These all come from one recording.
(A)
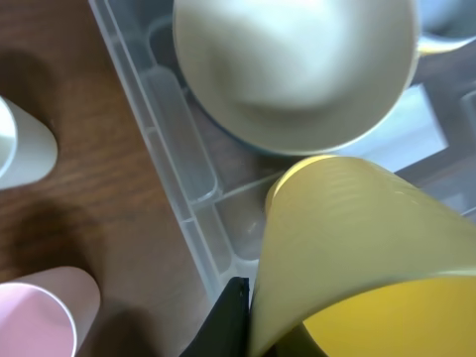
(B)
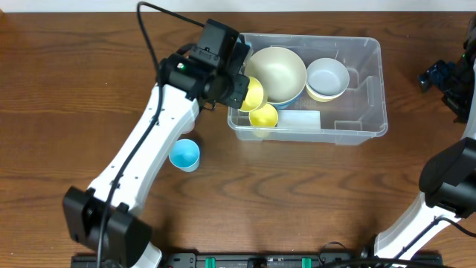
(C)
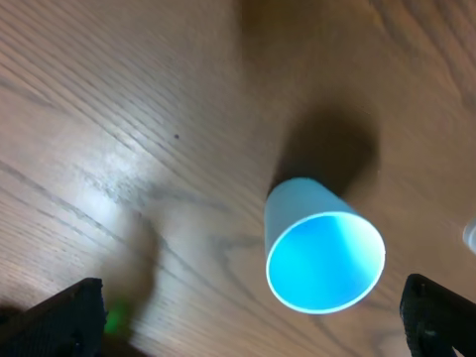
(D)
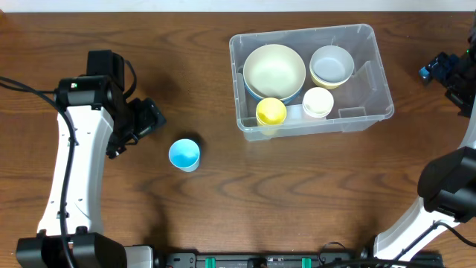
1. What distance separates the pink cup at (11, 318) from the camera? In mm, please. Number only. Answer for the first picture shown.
255
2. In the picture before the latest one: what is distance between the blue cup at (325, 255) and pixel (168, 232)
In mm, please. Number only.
134
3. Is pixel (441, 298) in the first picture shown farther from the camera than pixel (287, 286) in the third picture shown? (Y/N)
N
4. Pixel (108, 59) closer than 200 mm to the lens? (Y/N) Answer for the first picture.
N
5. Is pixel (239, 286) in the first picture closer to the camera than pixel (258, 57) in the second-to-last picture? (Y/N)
Y
